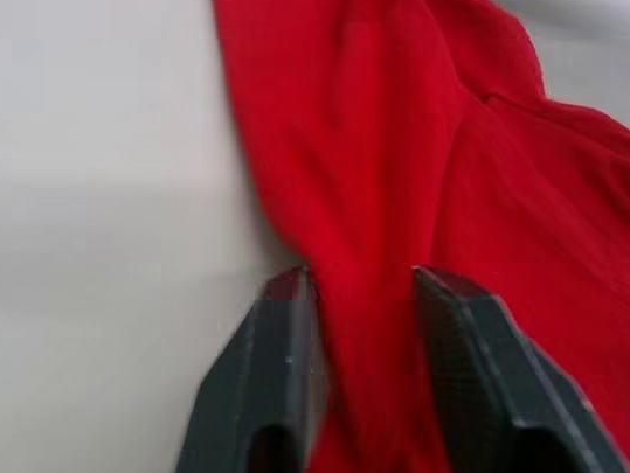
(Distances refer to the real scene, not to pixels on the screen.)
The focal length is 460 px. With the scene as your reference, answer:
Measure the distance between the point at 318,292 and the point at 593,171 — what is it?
4.16 inches

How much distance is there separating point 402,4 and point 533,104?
0.195 feet

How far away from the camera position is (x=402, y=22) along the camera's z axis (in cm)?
16.2

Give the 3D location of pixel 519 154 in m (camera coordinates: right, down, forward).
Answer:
(0.066, -0.026, 0.149)

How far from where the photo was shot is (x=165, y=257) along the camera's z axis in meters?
0.104

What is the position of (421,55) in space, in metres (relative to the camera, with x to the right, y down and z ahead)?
(0.035, -0.060, 0.152)

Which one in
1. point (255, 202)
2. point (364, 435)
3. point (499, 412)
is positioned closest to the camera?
point (499, 412)

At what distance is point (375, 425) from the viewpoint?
82 millimetres

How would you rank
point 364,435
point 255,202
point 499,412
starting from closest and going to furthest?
point 499,412 < point 364,435 < point 255,202

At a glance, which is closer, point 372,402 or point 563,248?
point 372,402

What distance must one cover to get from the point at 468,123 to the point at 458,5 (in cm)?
6.7

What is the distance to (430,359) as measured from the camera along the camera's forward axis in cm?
8.0

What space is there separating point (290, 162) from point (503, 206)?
62mm

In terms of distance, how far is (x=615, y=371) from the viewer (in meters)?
0.111

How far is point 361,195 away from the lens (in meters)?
0.115

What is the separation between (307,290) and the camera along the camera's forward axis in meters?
0.079

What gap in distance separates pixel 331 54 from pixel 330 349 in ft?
0.338

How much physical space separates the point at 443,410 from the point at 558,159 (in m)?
0.109

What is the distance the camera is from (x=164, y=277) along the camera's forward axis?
10.1cm

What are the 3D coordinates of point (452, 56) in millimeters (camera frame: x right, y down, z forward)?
(51, -67, 171)

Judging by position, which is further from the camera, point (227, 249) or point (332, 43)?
point (332, 43)

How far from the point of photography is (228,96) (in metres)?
0.142

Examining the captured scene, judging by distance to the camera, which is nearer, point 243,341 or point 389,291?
point 243,341
